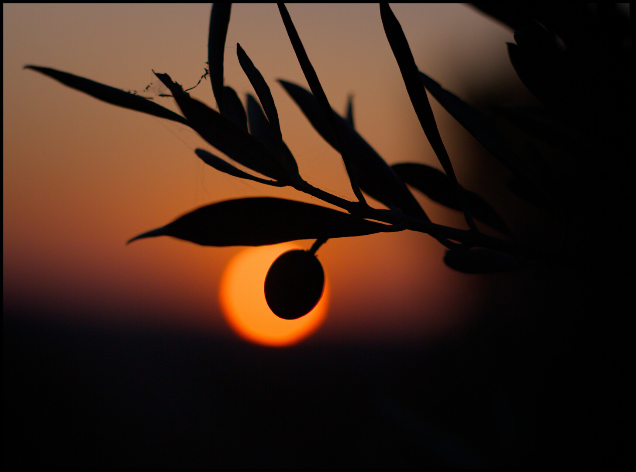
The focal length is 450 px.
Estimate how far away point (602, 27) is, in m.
0.12
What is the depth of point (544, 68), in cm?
11.4
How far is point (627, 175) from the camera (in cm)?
12.4
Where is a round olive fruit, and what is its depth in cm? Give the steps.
Pixel: (294, 283)
Edge pixels: (282, 317), (306, 251)
Apparent size = √((306 − 282)² + (317 − 251)²) = 70 px
Actual size ≈ 1.9 cm
Depth = focal length × actual size / apparent size = 450 × 1.9 / 70 = 12.2 cm
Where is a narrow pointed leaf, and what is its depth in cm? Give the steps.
Pixel: (262, 224)
Edge pixels: (128, 241), (386, 226)
Apparent size = √((386 − 128)² + (241 − 226)²) = 258 px
Actual size ≈ 5.4 cm
Depth = focal length × actual size / apparent size = 450 × 5.4 / 258 = 9.4 cm
